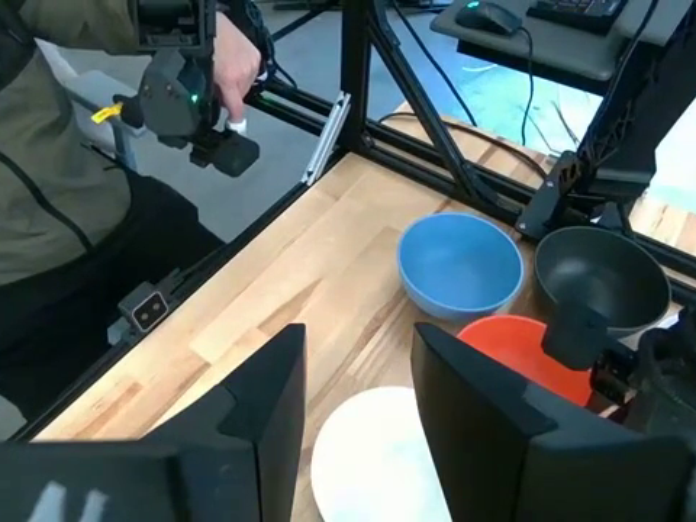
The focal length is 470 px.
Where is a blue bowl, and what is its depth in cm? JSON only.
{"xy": [461, 266], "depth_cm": 62.0}
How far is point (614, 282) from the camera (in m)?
0.582
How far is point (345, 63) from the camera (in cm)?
68.0
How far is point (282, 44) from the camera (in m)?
2.771
